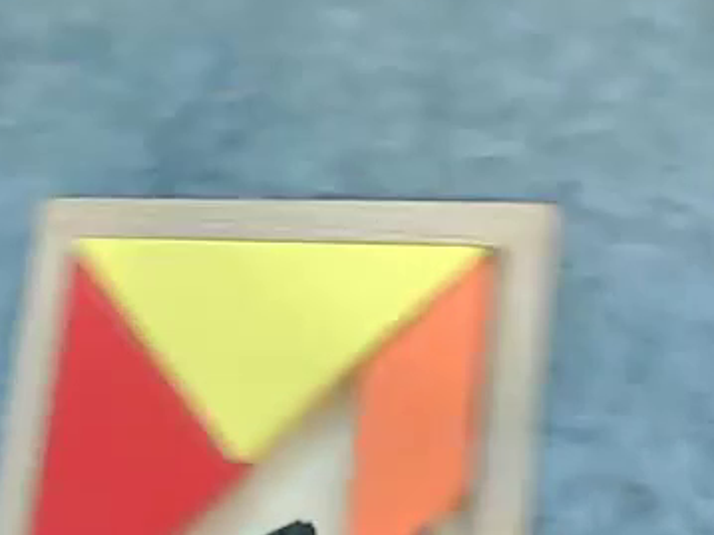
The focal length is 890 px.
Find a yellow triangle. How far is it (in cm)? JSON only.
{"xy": [265, 323], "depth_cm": 19.7}
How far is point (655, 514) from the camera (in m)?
0.182
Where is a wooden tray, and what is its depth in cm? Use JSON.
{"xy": [299, 217], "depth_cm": 20.1}
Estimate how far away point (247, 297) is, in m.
0.199
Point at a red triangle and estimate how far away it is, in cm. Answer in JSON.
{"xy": [108, 466], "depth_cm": 19.9}
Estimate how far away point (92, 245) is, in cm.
20.8
